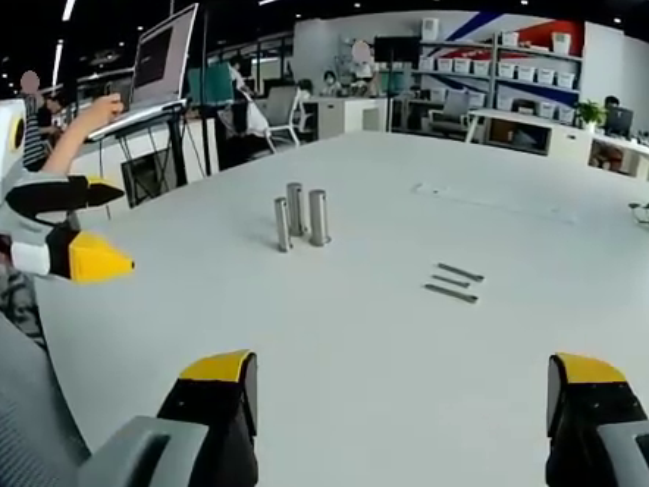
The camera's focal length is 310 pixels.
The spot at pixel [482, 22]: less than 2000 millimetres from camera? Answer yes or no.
no
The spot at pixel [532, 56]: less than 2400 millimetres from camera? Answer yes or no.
no
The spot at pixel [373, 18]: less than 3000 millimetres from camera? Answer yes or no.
no
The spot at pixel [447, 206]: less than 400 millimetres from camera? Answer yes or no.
no
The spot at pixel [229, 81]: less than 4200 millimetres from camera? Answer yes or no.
yes
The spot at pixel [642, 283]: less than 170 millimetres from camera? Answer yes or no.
no
